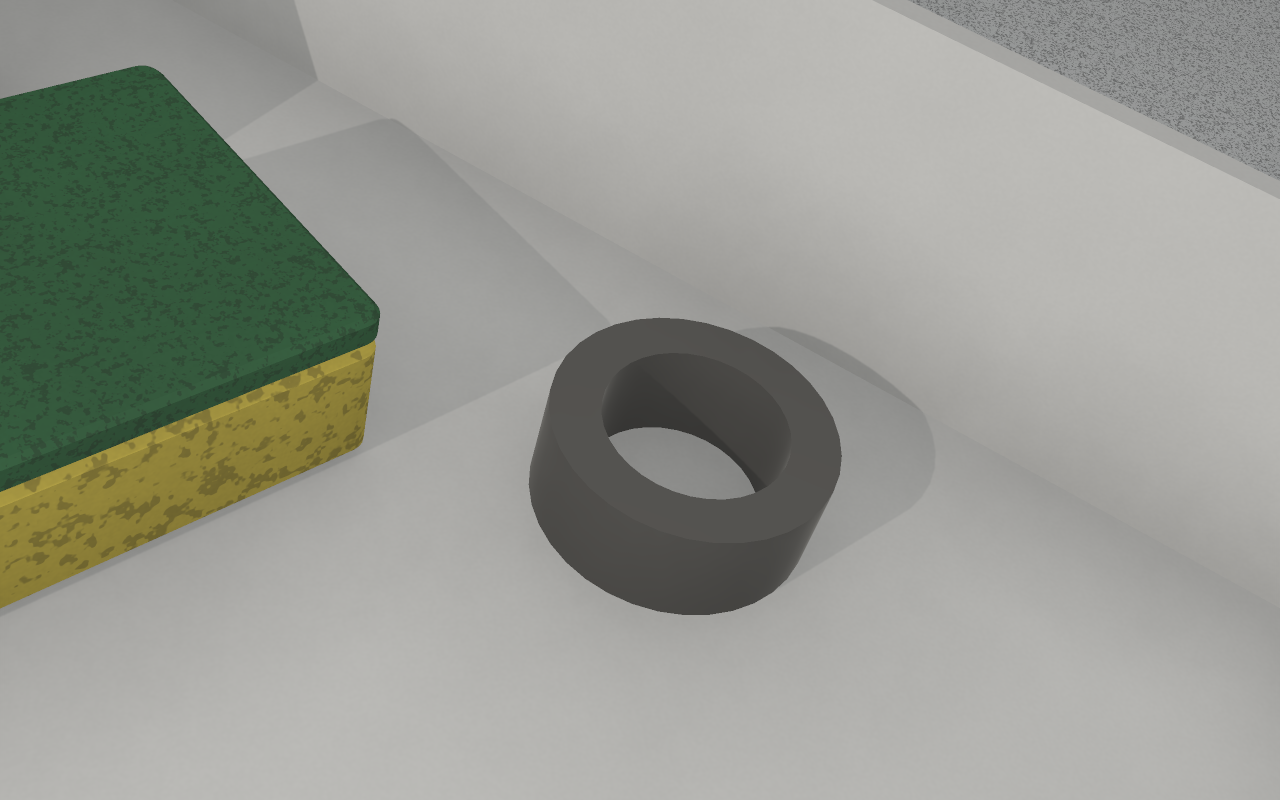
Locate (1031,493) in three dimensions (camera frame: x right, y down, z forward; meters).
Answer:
(0.073, 0.017, 0.270)

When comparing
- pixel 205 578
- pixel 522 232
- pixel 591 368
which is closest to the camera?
pixel 205 578

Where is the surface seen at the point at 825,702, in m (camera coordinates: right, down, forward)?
(0.029, 0.047, 0.227)

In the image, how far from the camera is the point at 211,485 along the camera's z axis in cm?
21.8

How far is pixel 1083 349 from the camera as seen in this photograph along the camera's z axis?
0.832 feet

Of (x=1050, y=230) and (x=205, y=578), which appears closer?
(x=205, y=578)

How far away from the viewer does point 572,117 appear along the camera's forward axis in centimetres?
28.0

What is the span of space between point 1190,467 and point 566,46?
137mm

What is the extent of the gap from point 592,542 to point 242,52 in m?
0.148

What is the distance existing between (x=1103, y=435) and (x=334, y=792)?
0.148m

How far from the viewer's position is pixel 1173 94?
1893 mm

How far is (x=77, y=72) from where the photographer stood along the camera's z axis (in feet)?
0.956

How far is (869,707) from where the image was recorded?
0.228 metres

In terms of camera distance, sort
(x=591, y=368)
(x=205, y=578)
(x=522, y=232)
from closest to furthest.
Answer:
(x=205, y=578), (x=591, y=368), (x=522, y=232)

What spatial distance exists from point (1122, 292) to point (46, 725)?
0.589 ft

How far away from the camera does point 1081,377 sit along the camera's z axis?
257 mm

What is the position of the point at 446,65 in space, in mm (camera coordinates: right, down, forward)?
(-39, -67, 288)

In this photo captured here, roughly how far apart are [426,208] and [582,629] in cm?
10.1

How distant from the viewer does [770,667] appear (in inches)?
9.02

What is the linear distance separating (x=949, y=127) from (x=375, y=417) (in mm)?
108

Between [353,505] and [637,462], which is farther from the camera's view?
[637,462]

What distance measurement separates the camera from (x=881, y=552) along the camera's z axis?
0.824 ft
